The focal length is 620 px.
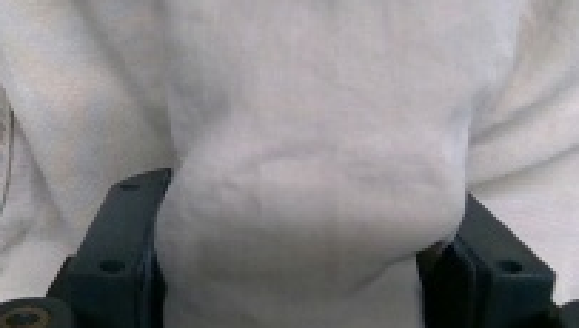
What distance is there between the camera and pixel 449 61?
0.086 meters

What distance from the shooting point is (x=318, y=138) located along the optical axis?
3.18 inches

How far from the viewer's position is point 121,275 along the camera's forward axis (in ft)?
0.250

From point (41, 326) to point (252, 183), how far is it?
0.031 metres

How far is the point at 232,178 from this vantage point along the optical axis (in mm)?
79

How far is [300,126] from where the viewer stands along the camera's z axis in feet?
0.266

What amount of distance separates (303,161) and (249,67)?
0.015m

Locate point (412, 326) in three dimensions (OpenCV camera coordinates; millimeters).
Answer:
(17, 22, 85)

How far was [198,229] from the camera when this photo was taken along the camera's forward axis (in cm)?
8.0

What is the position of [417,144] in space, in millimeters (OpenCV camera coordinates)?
(17, -2, 84)

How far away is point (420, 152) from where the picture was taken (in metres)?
0.084

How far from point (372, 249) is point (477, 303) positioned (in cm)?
1.5

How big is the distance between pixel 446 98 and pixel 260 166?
0.089 feet

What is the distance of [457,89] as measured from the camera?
0.285 ft

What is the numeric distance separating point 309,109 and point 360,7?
1.5 cm

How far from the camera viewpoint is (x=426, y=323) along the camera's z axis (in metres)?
0.092

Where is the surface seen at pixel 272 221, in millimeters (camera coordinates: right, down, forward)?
(-2, 7, 78)

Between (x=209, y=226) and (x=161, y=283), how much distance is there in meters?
0.012
